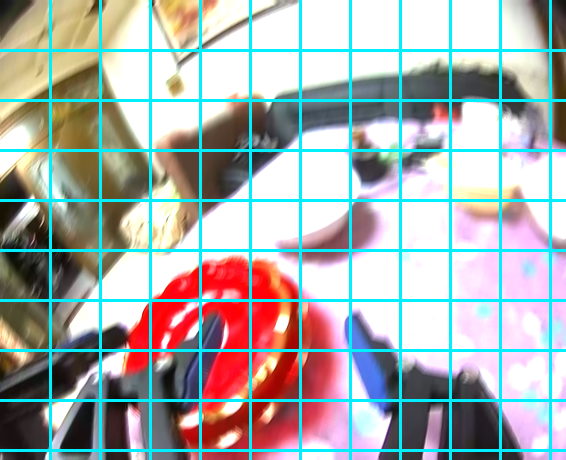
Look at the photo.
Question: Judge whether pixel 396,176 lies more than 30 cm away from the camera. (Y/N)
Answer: Y

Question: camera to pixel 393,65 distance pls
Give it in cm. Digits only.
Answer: 115.0

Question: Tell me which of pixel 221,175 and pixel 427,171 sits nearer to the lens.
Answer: pixel 427,171

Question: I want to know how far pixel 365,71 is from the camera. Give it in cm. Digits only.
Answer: 127.8

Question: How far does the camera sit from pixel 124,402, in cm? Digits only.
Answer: 5.2

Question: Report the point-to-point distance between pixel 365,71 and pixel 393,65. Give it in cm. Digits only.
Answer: 21.1

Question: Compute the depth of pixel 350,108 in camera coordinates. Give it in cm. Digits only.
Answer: 128.3

